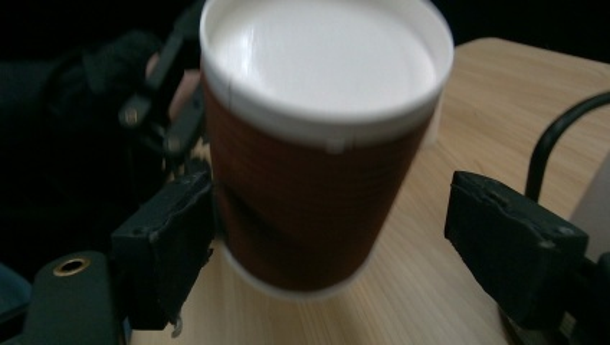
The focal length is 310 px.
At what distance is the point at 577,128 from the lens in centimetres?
31.7

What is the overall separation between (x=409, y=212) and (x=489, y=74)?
0.299 m

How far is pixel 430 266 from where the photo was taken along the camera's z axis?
0.238 m

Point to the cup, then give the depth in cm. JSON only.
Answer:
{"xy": [317, 178], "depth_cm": 9.5}

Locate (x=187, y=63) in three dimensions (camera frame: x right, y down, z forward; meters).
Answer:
(-0.062, -0.058, 0.167)

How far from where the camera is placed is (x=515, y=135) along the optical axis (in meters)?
0.331

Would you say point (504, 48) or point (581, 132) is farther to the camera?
point (504, 48)

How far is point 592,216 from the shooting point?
141 mm

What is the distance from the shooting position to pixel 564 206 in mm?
250

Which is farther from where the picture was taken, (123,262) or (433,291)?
(433,291)

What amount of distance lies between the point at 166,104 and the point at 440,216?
0.765 feet

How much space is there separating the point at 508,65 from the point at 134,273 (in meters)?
0.546

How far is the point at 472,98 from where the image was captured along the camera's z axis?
16.10 inches

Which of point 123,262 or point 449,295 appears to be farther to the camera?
point 449,295

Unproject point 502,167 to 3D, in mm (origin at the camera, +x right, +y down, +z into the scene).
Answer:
(192, -5, 300)

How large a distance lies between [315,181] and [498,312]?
0.184 metres

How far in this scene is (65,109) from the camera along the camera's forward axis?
28.6 cm

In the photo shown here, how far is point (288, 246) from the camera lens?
119 mm
